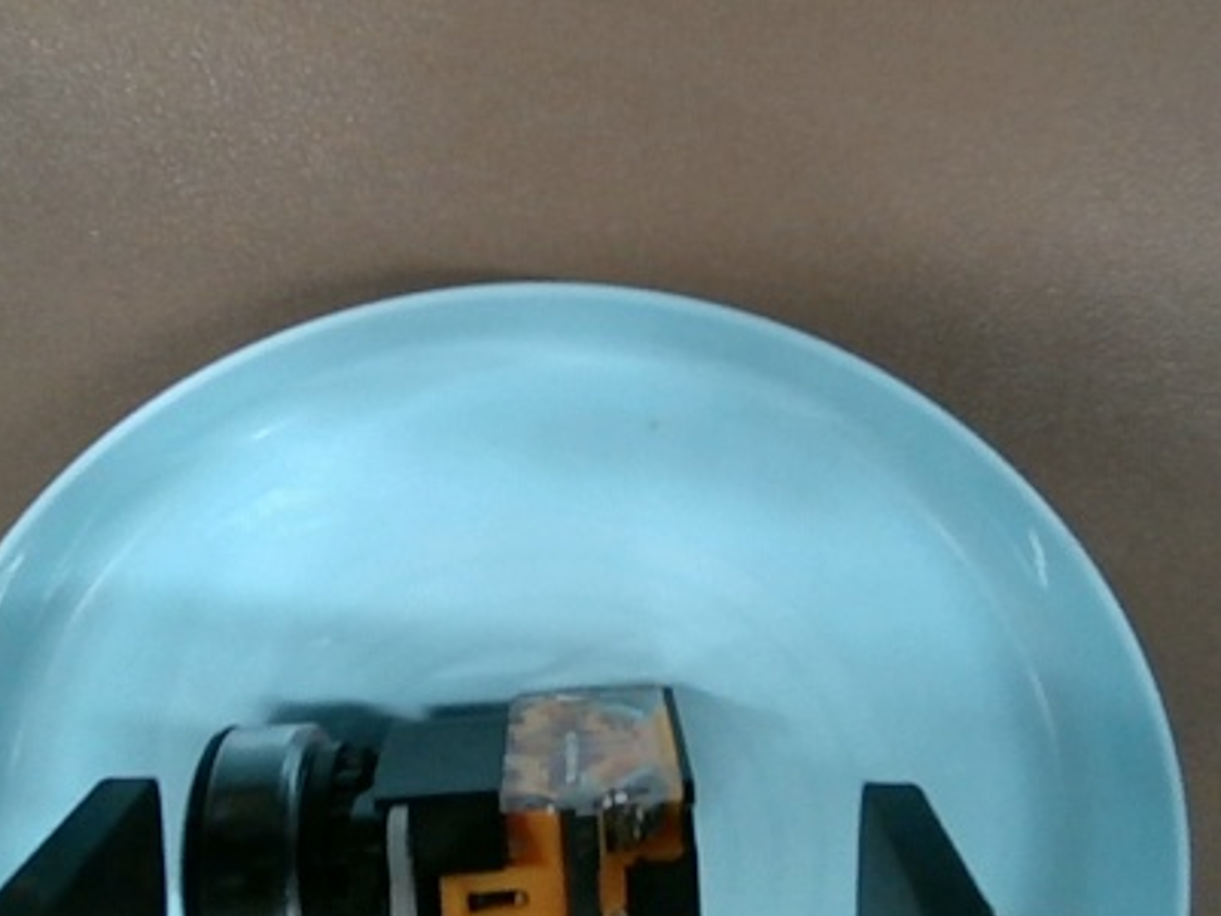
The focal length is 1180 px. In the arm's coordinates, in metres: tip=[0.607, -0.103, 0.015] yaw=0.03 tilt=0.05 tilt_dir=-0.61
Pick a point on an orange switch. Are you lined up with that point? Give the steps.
Orange switch: pixel (485, 850)
Spot straight below the gripper: (511, 848)
Gap right in the image ≈ -0.003 m
Gap up in the image ≈ 0.007 m
Image right, in the arm's axes = (cos(yaw), sin(yaw)) = (cos(0.03), sin(0.03)) = (1.000, 0.030)
Image up, in the arm's axes = (-sin(yaw), cos(yaw)) = (-0.030, 1.000)
Move = gap right * image right + gap up * image up = -0.003 * (1.000, 0.030) + 0.007 * (-0.030, 1.000) = (-0.003, 0.007) m
Target = tip + move = (0.607, -0.103) + (-0.003, 0.007) = (0.604, -0.096) m
Distance to move = sqrt((-0.003)^2 + 0.007^2) = 0.008 m
Lined up (within 0.02 m)? 0.008 < 0.02, so yes
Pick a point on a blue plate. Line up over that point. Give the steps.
Blue plate: pixel (519, 448)
Spot straight below the gripper: (511, 848)
Gap right in the image ≈ 0.002 m
Gap up in the image ≈ 0.054 m
Image right, in the arm's axes = (cos(yaw), sin(yaw)) = (cos(0.03), sin(0.03)) = (1.000, 0.030)
Image up, in the arm's axes = (-sin(yaw), cos(yaw)) = (-0.030, 1.000)
Move = gap right * image right + gap up * image up = 0.002 * (1.000, 0.030) + 0.054 * (-0.030, 1.000) = (0.000, 0.054) m
Target = tip + move = (0.607, -0.103) + (0.000, 0.054) = (0.607, -0.049) m
Distance to move = sqrt(0.000^2 + 0.054^2) = 0.054 m
Already lined up (within 0.02 m)? 0.054 >= 0.02, so no
